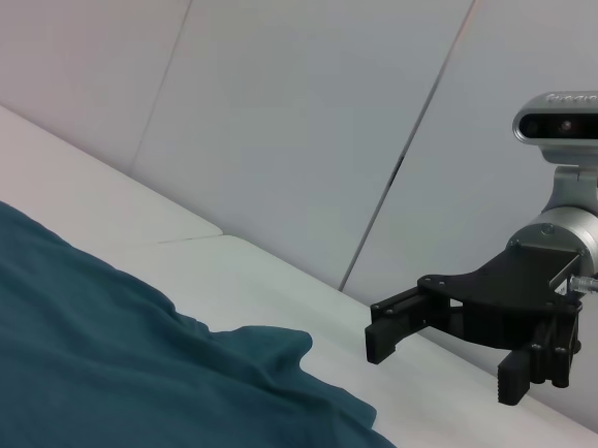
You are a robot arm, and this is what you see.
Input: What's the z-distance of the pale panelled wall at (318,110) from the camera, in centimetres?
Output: 85.0 centimetres
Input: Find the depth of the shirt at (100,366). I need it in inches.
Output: 16.1 inches
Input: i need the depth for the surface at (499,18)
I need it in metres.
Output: 0.765 metres
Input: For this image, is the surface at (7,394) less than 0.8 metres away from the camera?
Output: Yep
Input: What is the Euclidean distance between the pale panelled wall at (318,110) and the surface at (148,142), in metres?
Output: 0.268 metres
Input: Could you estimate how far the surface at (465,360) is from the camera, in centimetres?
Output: 77.8 centimetres
